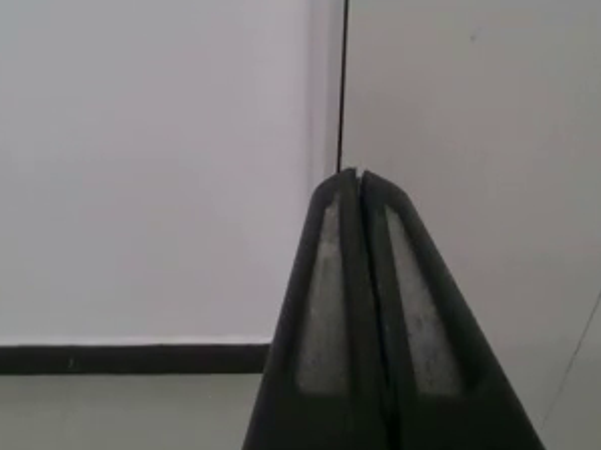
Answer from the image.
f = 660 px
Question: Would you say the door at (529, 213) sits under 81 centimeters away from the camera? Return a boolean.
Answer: true

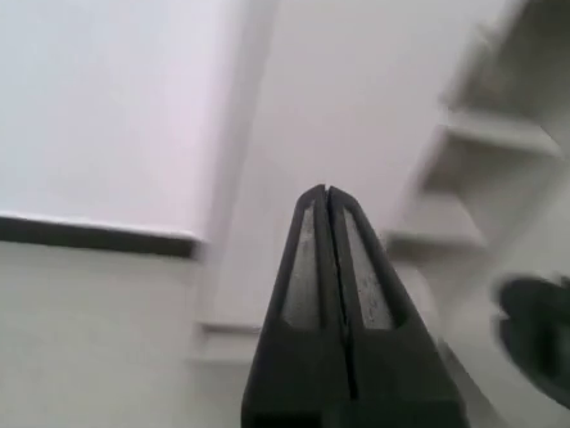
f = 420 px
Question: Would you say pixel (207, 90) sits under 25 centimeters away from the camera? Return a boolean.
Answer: false

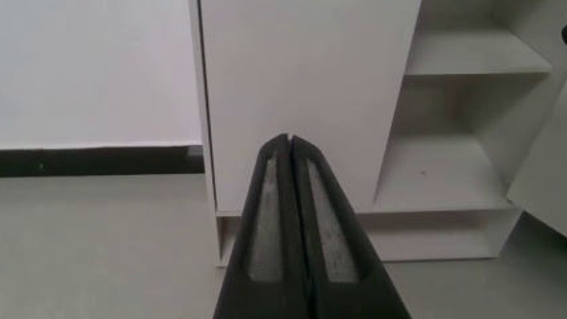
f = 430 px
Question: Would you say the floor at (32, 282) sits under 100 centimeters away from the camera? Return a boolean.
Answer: true

